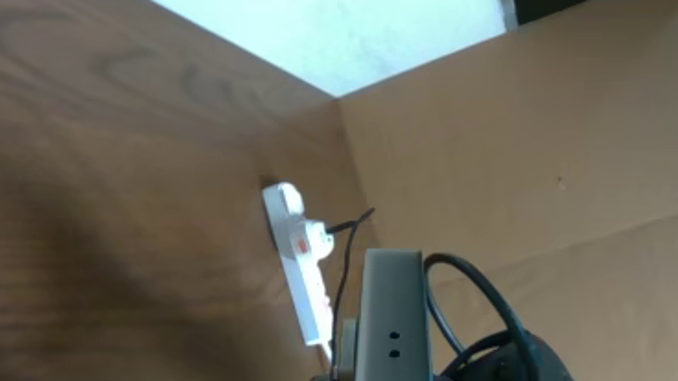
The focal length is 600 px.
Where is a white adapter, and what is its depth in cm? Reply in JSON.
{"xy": [304, 242], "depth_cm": 73.5}
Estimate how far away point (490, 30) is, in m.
1.078
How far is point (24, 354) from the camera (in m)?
0.375
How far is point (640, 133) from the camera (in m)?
1.029
